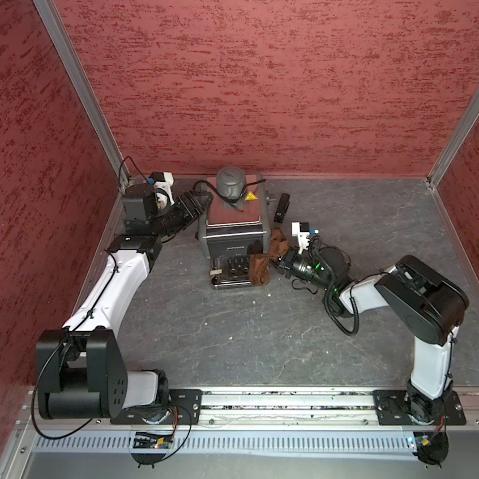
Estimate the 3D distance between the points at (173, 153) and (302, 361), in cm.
81.5
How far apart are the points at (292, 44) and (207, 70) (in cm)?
25.4
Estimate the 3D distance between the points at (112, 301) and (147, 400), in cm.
26.3
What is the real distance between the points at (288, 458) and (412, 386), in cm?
31.0
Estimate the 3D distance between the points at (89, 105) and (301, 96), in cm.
65.8
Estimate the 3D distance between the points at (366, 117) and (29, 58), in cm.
93.9
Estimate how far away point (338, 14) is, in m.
0.821
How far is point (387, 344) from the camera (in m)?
0.859
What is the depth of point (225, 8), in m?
0.807
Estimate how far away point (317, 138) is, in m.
1.124
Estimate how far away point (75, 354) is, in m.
0.456
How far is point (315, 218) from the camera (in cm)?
112.0
